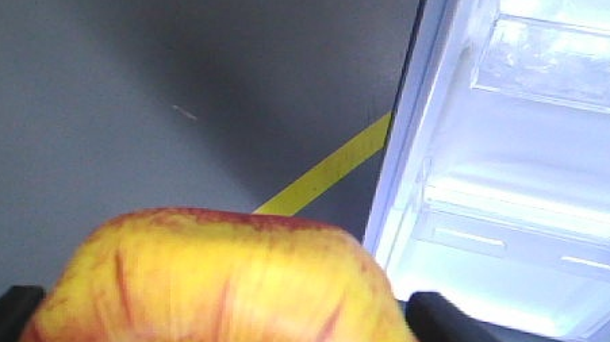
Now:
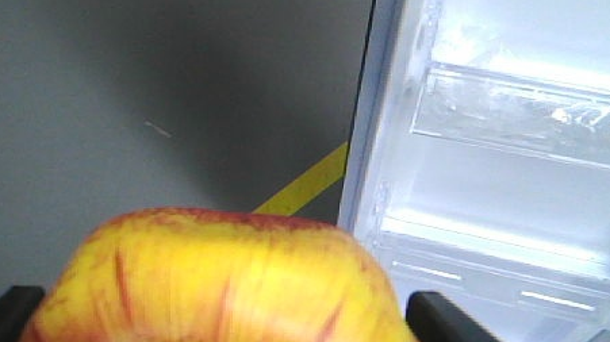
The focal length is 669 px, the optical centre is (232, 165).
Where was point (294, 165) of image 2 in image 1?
[320, 148]
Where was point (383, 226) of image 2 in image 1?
[425, 194]
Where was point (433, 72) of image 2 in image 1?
[499, 23]
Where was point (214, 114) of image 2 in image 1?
[240, 98]
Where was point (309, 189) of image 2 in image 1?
[335, 172]
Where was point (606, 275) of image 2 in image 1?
out of view
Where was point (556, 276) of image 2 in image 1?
[596, 242]
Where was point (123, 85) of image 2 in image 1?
[150, 71]
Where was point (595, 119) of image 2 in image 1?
out of view
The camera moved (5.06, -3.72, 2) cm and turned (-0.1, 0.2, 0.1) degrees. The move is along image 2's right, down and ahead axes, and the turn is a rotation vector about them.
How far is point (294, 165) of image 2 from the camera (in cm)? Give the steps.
In image 1: (320, 148)
Lens distortion: small
Corrected for the turn = (320, 148) rotated by (0.1, -0.2, -0.1) degrees = (318, 147)
Shift in x = 318 - 294 = 24 px
Pixels from centre = 318 - 232 = 86 px
Depth = (focal length * move right - pixels from centre * move ahead) / shift = (669 * 5.06 - 86 * 2) / 24 = (3385.14 - 172) / 24 = 3213.14 / 24 = 133.9 cm
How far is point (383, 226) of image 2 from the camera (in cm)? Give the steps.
In image 1: (425, 194)
Lens distortion: small
Corrected for the turn = (425, 194) rotated by (0.1, -0.2, -0.1) degrees = (423, 192)
Shift in x = 423 - 383 = 40 px
Pixels from centre = 423 - 232 = 191 px
Depth = (focal length * move right - pixels from centre * move ahead) / shift = (669 * 5.06 - 191 * 2) / 40 = (3385.14 - 382) / 40 = 3003.14 / 40 = 75.1 cm
